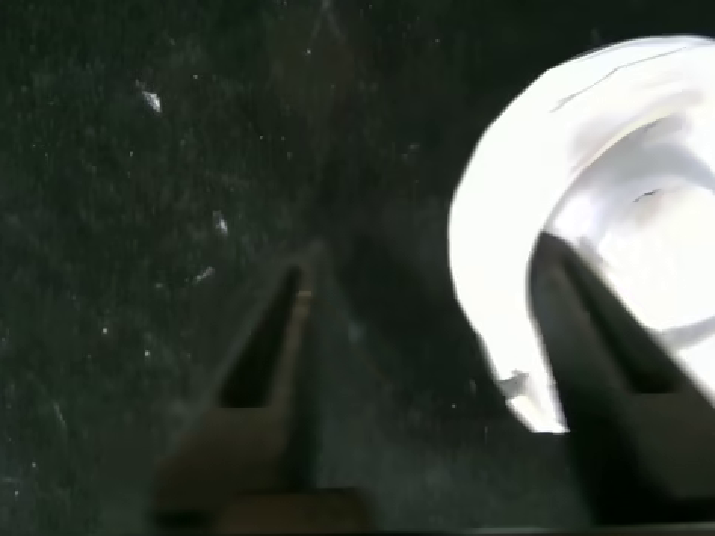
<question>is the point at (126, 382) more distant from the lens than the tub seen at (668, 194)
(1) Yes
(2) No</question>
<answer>1</answer>
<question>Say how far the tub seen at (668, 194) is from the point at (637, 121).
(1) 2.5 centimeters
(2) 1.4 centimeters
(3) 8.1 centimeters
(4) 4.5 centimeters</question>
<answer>1</answer>
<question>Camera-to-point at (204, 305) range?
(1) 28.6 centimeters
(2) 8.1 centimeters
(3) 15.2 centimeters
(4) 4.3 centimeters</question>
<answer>3</answer>
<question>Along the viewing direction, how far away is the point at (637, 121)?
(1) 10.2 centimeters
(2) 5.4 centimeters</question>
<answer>1</answer>
